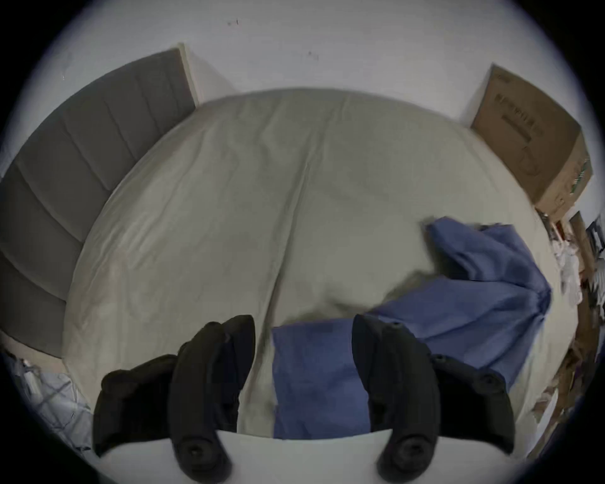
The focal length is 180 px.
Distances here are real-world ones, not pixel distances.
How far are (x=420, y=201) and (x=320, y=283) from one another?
0.202m

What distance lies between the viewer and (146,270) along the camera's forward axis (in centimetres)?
18.9

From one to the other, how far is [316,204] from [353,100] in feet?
1.824

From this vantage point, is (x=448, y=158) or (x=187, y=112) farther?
(x=187, y=112)

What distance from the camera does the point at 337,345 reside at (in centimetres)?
13.3

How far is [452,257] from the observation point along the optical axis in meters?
0.175

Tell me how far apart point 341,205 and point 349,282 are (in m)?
0.104

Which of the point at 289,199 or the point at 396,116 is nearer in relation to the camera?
the point at 289,199

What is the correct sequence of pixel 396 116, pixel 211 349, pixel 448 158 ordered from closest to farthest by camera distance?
pixel 211 349 < pixel 448 158 < pixel 396 116

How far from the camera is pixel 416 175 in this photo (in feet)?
0.880

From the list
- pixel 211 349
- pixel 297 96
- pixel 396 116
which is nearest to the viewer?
pixel 211 349

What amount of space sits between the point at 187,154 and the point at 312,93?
20.61 inches

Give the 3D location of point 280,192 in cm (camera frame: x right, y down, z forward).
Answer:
(-3.1, -7.1, 24.5)

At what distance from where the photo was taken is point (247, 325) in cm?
9.9

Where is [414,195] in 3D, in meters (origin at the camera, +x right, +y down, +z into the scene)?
(0.175, -0.074, 0.241)

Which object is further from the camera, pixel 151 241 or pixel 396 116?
pixel 396 116

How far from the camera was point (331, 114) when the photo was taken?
0.402 m

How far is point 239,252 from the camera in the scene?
19.8 cm

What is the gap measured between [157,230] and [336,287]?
27.2 centimetres

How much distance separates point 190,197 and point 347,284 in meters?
0.266

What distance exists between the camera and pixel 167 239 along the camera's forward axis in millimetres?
212

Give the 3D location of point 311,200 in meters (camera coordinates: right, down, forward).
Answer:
(0.012, -0.056, 0.234)

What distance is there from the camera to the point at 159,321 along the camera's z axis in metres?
0.156
